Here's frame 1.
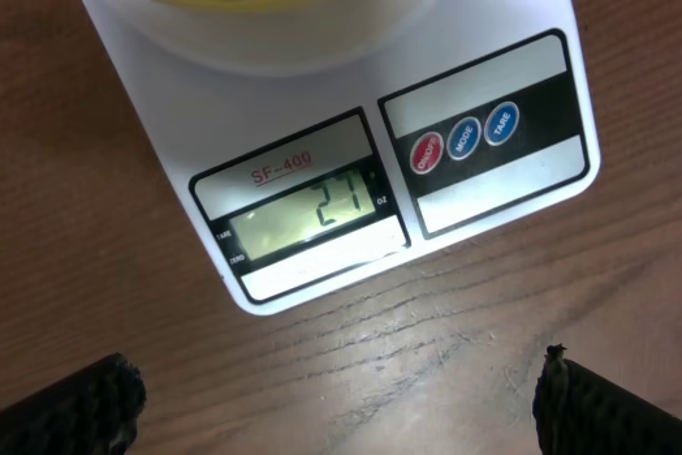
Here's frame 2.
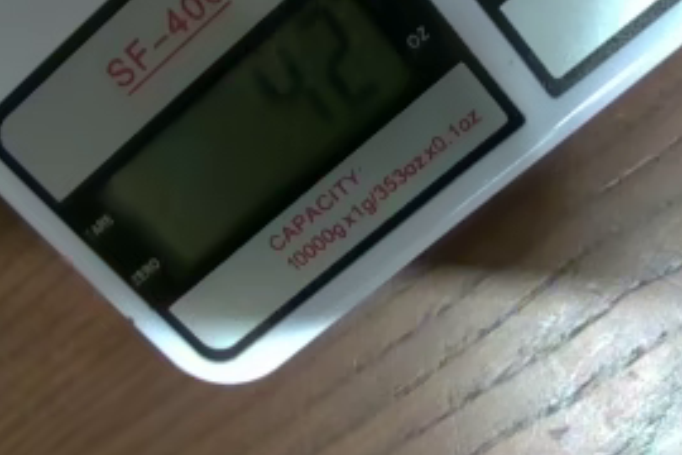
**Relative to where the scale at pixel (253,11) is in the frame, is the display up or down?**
down

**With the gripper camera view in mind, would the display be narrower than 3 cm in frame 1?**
yes

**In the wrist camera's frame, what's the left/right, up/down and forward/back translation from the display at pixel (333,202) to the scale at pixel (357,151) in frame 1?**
right 0.8 cm; up 1.8 cm; back 0.6 cm

